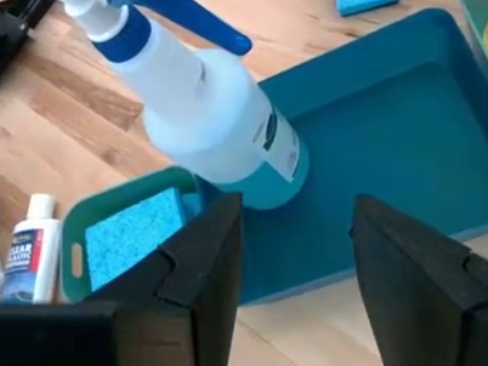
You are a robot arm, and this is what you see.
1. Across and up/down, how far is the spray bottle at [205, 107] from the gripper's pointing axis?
left 4.5 cm, then down 3.9 cm
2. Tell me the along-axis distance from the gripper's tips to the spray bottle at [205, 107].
about 20.3 cm
